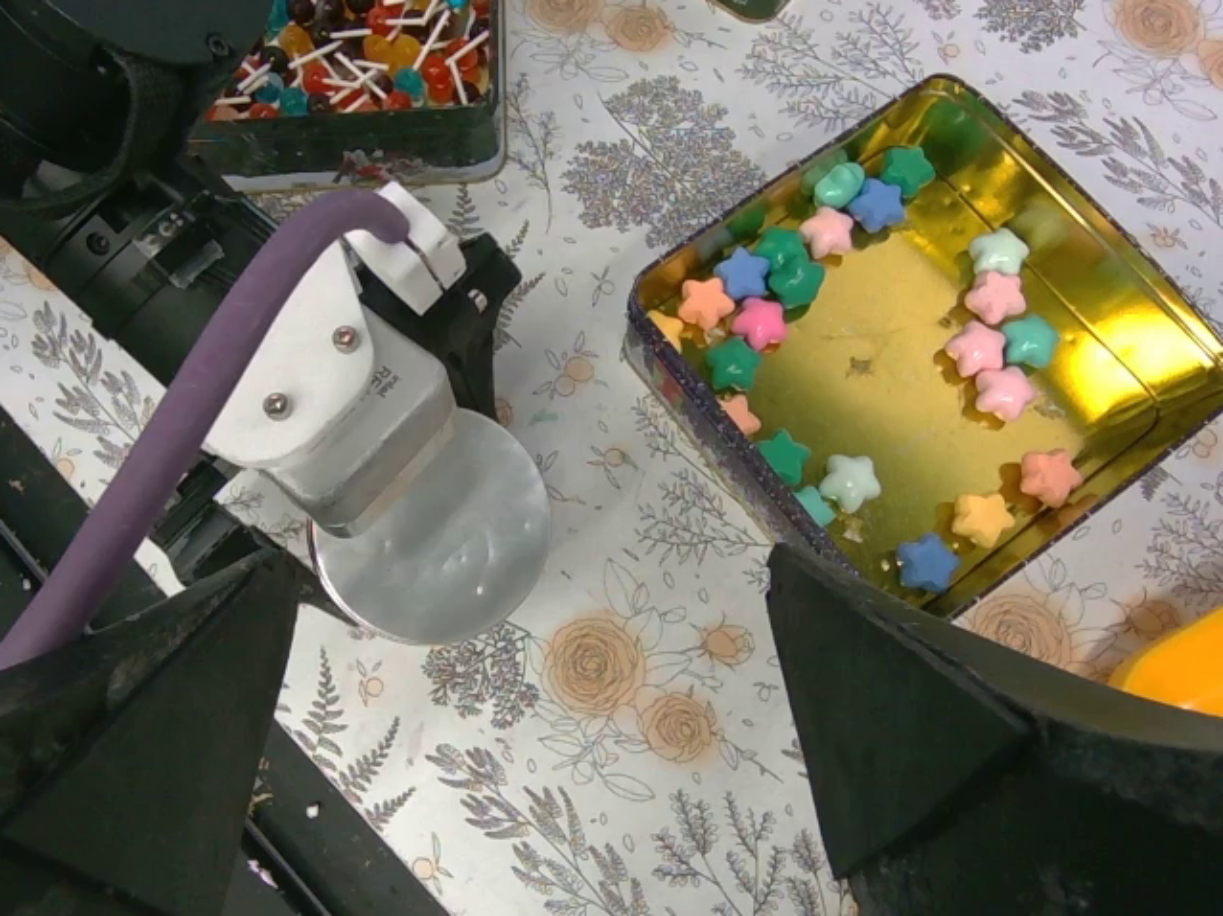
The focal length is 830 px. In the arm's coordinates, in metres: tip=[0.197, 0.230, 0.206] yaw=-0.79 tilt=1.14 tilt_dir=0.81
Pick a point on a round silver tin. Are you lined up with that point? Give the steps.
Round silver tin: pixel (451, 543)
Where the gripper would land if lowered vertically: (564, 635)
Error right in the image ≈ -0.035 m
Error up in the image ≈ 0.027 m
Image right, in the arm's axes = (cos(yaw), sin(yaw)) = (cos(-0.79), sin(-0.79)) = (0.704, -0.710)
Image up, in the arm's axes = (-sin(yaw), cos(yaw)) = (0.710, 0.704)
Move = error right * image right + error up * image up = -0.035 * (0.704, -0.710) + 0.027 * (0.710, 0.704) = (-0.005, 0.044) m
New position = tip + move = (0.197, 0.230) + (-0.005, 0.044) = (0.192, 0.274) m
Length of the move = sqrt((-0.005)^2 + 0.044^2) = 0.044 m
Lined up (within 0.02 m)? 0.044 >= 0.02, so no
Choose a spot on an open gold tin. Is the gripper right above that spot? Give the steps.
Open gold tin: pixel (1208, 380)
Where the gripper would land if lowered vertically: (564, 635)
Error right in the image ≈ 0.246 m
Error up in the image ≈ 0.090 m
Image right, in the arm's axes = (cos(yaw), sin(yaw)) = (cos(-0.79), sin(-0.79)) = (0.704, -0.710)
Image up, in the arm's axes = (-sin(yaw), cos(yaw)) = (0.710, 0.704)
Move = error right * image right + error up * image up = 0.246 * (0.704, -0.710) + 0.090 * (0.710, 0.704) = (0.237, -0.111) m
New position = tip + move = (0.197, 0.230) + (0.237, -0.111) = (0.434, 0.119) m
Length of the move = sqrt(0.237^2 + (-0.111)^2) = 0.262 m
Lined up (within 0.02 m)? 0.262 >= 0.02, so no
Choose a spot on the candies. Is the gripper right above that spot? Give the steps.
Candies: pixel (760, 322)
Where the gripper would land if lowered vertically: (564, 635)
Error right in the image ≈ 0.086 m
Error up in the image ≈ 0.129 m
Image right, in the arm's axes = (cos(yaw), sin(yaw)) = (cos(-0.79), sin(-0.79)) = (0.704, -0.710)
Image up, in the arm's axes = (-sin(yaw), cos(yaw)) = (0.710, 0.704)
Move = error right * image right + error up * image up = 0.086 * (0.704, -0.710) + 0.129 * (0.710, 0.704) = (0.152, 0.030) m
New position = tip + move = (0.197, 0.230) + (0.152, 0.030) = (0.349, 0.260) m
Length of the move = sqrt(0.152^2 + 0.030^2) = 0.155 m
Lined up (within 0.02 m)? 0.155 >= 0.02, so no
